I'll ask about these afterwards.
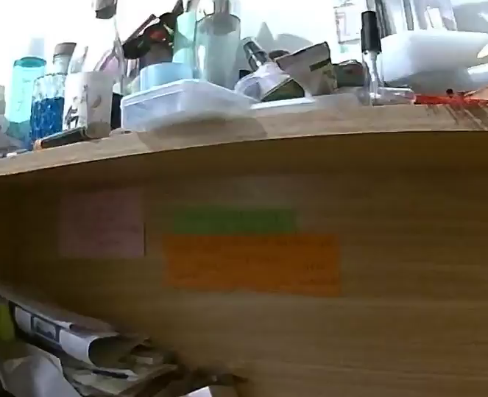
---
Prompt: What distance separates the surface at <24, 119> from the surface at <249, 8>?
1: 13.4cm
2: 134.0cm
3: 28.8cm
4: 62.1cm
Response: 3

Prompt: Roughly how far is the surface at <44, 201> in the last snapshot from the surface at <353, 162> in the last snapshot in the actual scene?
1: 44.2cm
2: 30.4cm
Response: 1

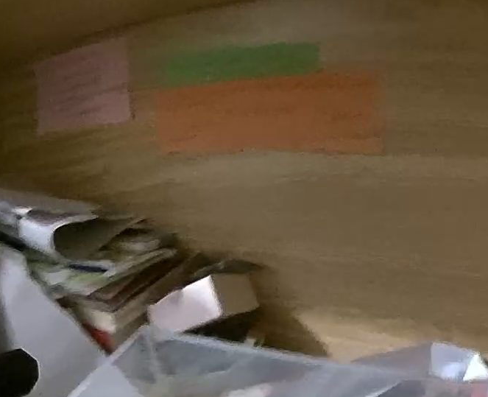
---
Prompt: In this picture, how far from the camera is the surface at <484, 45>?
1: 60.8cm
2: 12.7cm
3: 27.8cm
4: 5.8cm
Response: 3

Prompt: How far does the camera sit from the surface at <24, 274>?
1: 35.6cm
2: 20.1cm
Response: 1

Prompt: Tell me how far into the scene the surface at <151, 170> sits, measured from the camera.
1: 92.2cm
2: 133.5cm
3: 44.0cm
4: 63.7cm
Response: 3

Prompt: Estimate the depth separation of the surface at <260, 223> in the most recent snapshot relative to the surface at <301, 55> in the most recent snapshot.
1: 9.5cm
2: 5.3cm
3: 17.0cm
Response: 2

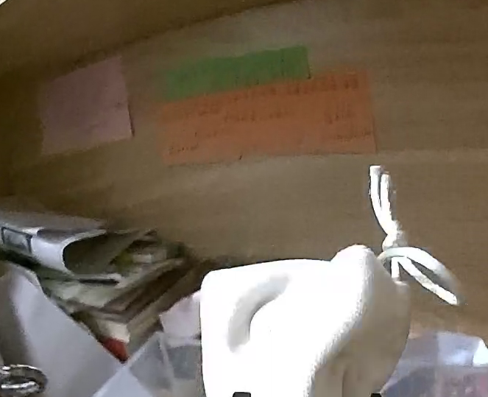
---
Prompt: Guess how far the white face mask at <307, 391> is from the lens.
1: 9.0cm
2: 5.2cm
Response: 1

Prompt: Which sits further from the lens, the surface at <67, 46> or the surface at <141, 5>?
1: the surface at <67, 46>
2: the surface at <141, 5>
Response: 1

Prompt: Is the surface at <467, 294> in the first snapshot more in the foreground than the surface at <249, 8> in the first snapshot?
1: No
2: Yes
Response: 2

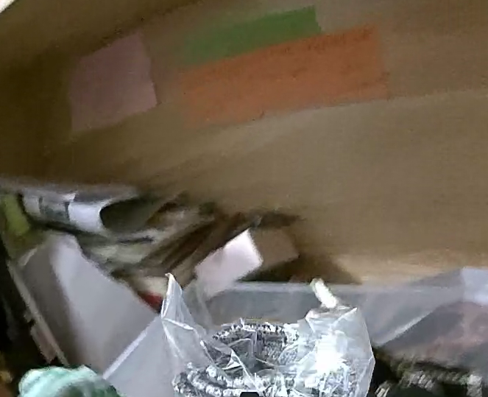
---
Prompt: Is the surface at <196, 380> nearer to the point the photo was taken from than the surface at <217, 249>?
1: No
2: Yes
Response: 2

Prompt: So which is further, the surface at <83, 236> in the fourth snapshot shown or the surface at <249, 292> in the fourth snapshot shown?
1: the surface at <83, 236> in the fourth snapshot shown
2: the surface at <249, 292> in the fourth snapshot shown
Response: 1

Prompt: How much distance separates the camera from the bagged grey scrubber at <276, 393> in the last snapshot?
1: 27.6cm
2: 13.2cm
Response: 2

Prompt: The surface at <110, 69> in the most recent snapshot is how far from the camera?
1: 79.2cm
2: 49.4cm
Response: 2

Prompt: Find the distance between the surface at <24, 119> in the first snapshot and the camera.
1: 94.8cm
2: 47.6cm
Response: 2

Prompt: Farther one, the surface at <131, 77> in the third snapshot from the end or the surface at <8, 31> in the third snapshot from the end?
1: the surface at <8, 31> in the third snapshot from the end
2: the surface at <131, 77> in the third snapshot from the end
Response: 2

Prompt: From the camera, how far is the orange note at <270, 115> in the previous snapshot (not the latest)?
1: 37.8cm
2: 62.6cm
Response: 1

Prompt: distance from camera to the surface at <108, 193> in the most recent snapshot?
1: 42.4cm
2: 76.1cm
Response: 1

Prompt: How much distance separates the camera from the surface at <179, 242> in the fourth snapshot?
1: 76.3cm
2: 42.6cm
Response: 2

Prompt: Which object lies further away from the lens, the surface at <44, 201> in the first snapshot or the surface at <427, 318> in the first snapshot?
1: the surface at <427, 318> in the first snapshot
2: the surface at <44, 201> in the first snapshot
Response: 2

